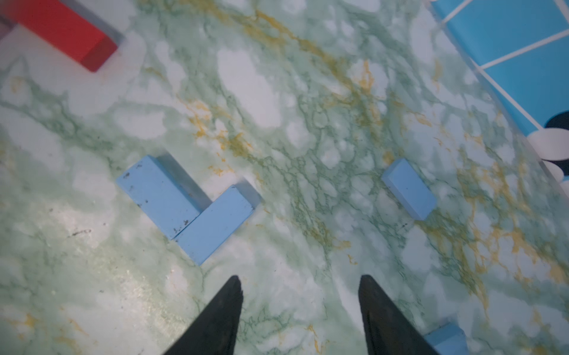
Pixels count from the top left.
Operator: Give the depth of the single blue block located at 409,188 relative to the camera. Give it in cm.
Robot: 21.4
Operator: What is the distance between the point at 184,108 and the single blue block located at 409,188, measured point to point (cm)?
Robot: 23.6
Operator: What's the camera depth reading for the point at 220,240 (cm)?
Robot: 16.3
